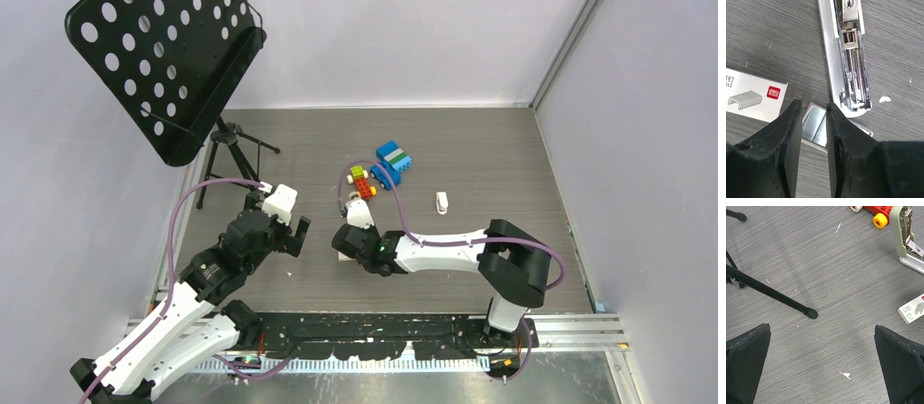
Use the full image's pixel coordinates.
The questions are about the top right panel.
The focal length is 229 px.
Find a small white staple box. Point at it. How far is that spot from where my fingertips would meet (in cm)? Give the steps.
Where the fingertips would meet: at (813, 107), depth ~ 14.9 cm
Small white staple box: at (743, 92), depth ~ 16.2 cm
Ahead = object depth - fingertip depth = 16.2 - 14.9 = 1.3 cm
Right of the fingertips ~ -5.0 cm
Down from the fingertips ~ -0.9 cm
Total distance = sqrt(ahead**2 + right**2 + down**2) = sqrt(1.3**2 + (-5.0)**2 + (-0.9)**2) = 5.2 cm
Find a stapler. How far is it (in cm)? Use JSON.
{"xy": [850, 60], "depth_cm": 16.1}
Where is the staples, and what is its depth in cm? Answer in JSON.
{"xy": [814, 126], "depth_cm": 18.1}
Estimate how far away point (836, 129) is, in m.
0.10
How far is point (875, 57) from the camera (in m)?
0.19
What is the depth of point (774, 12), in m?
0.17
